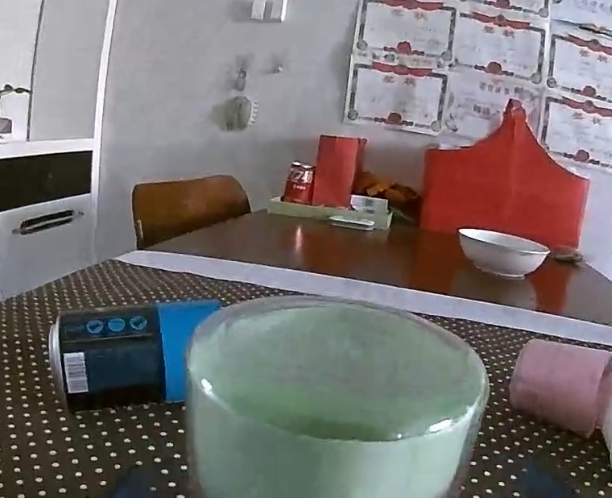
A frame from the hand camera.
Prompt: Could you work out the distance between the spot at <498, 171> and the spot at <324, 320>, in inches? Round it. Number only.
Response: 45

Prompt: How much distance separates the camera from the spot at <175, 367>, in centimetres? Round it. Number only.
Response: 29

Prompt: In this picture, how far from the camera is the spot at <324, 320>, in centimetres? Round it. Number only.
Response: 12

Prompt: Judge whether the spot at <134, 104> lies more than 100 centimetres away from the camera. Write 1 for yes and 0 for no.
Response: 1

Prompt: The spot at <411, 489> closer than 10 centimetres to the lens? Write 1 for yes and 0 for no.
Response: 1

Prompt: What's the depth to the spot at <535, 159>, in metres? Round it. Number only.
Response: 1.11

